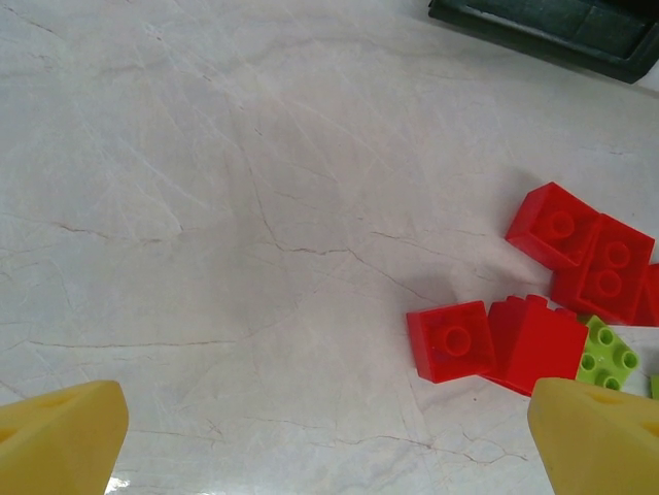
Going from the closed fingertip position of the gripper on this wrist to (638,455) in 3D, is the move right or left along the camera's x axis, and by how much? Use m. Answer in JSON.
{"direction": "right", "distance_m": 0.049}

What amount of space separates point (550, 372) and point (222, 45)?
0.226m

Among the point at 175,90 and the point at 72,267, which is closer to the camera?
the point at 72,267

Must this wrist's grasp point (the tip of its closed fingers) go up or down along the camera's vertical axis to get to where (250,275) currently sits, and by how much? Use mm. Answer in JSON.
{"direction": "up", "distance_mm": 22}

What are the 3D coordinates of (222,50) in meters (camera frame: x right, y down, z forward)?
(-0.053, -0.105, 0.212)

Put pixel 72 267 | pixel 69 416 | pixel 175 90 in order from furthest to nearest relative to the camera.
1. pixel 175 90
2. pixel 72 267
3. pixel 69 416

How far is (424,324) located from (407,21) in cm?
17.2

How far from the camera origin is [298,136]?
0.211m

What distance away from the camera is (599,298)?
0.199 m

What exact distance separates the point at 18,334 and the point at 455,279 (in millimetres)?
208

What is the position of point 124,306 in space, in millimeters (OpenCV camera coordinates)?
(-92, 27, 186)

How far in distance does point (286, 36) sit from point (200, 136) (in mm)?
74

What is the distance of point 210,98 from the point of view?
0.207 m

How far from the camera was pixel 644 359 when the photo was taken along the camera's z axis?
8.58 inches

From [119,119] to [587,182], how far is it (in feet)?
0.841

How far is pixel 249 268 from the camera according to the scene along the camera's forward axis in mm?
197

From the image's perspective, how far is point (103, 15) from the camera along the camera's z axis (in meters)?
0.206

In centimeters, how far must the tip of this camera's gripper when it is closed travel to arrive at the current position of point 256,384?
10.5

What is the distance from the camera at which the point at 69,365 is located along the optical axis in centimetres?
17.9

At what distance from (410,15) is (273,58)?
8.5cm

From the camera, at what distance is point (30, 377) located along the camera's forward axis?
17.6 centimetres

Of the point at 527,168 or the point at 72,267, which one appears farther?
the point at 527,168

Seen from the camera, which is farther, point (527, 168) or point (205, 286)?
point (527, 168)

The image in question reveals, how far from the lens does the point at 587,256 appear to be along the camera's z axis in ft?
0.646

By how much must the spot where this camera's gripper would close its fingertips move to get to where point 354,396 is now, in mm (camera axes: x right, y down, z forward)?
(14, 36, 101)

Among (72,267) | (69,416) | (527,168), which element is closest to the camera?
(69,416)

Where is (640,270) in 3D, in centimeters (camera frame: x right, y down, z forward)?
(16.0, 1.1, 20.1)
